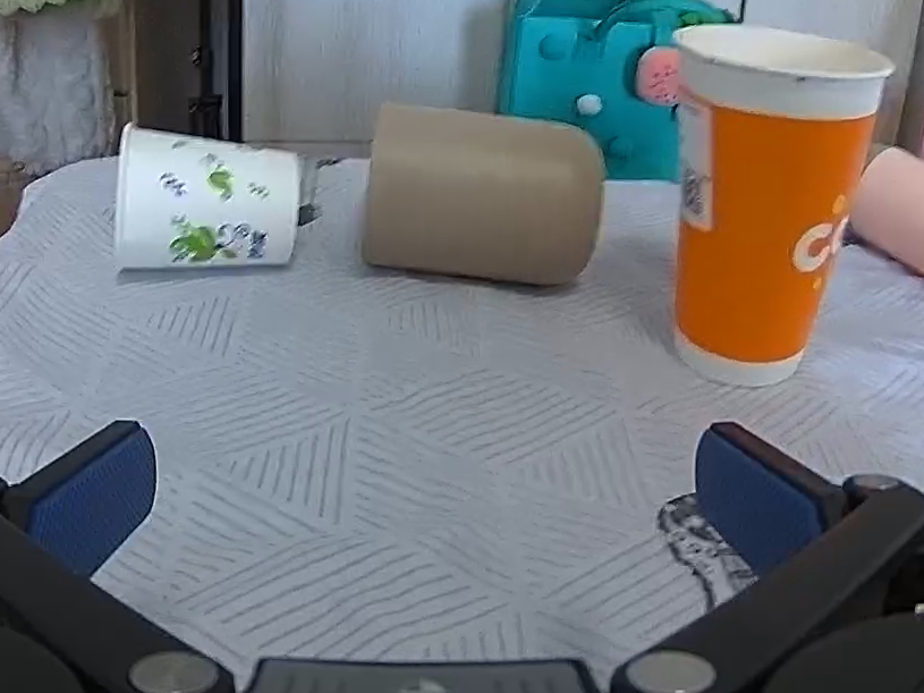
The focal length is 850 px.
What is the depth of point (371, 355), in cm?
33.0
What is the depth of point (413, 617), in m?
0.210
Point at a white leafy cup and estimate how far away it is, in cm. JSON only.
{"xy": [209, 213], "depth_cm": 35.4}
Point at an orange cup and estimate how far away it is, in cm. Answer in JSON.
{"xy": [770, 202], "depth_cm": 28.7}
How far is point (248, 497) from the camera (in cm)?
24.9
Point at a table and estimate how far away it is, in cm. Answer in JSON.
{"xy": [430, 440], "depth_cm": 28.5}
